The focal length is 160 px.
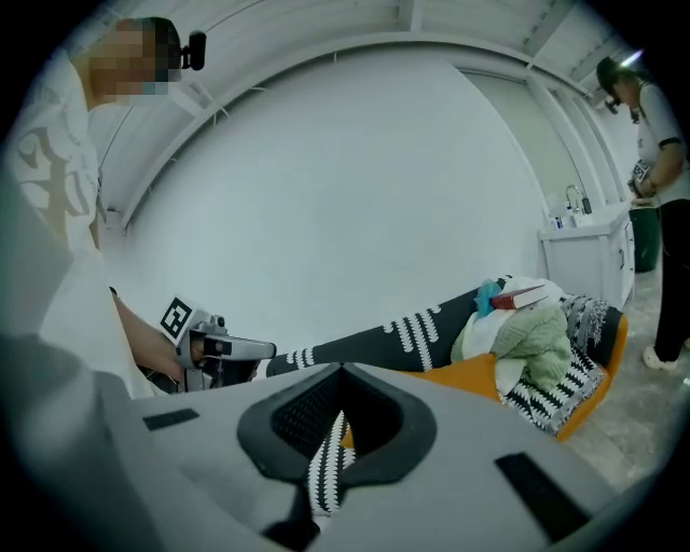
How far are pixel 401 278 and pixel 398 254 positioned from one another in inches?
4.91

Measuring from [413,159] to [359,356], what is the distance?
1.14 m

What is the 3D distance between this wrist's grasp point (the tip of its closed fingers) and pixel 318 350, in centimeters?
83.9

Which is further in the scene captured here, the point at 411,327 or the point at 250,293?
the point at 250,293

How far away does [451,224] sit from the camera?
77.9 cm

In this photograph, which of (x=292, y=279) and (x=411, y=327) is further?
(x=292, y=279)

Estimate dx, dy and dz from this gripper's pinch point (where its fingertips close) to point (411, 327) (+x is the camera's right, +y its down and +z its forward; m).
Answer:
(0.330, 0.184, 0.662)

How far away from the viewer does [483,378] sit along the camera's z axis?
377 millimetres

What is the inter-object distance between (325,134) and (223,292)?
1.24 m

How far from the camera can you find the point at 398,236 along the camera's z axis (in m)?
0.82

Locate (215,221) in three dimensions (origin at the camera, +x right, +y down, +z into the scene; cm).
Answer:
(-95.5, -42.4, 97.3)

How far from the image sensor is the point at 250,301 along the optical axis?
95.3 centimetres

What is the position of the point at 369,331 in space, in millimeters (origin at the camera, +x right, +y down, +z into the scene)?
(121, 273, 835)

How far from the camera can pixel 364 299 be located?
857mm

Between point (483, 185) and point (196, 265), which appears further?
point (196, 265)

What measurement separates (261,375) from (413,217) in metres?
1.33

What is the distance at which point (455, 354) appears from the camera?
65.5 centimetres

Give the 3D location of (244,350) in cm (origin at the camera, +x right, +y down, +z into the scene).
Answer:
(-14.1, 9.9, 19.6)

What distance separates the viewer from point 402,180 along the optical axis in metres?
0.80

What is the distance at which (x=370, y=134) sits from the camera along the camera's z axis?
0.79 meters

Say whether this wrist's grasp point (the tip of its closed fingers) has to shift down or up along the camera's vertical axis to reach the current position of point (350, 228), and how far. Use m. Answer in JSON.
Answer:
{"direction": "up", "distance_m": 0.328}

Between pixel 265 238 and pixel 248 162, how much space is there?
611 millimetres

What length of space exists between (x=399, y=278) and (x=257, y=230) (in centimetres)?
88.8

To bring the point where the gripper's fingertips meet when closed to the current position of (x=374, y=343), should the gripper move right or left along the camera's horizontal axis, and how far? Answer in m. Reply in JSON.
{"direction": "right", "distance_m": 0.151}

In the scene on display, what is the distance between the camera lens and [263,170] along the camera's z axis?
896 millimetres
